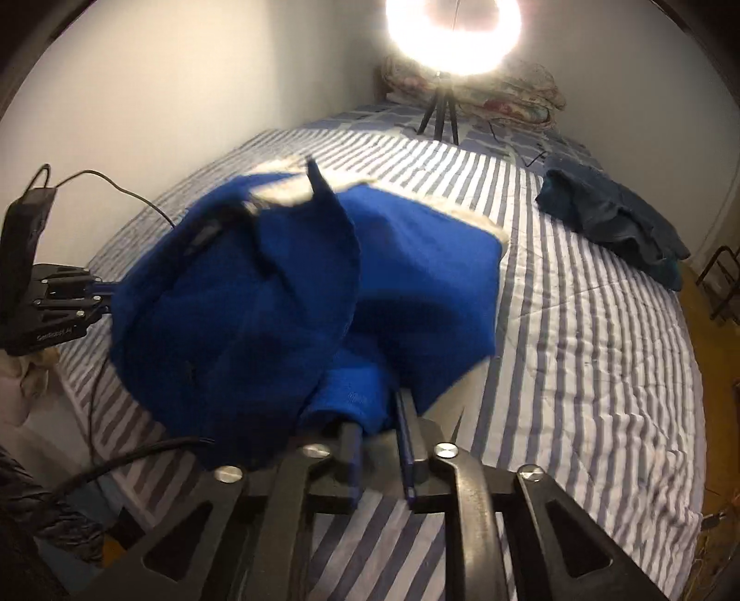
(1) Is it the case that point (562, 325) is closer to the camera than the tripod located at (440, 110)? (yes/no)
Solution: Yes.
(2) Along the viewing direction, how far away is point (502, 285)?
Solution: It's roughly 28.1cm from the lens.
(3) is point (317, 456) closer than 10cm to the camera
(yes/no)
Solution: Yes.
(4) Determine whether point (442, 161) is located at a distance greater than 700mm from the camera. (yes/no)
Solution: No.
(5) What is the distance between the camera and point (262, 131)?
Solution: 59.5cm or so.
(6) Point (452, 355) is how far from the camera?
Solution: Roughly 14.0cm.
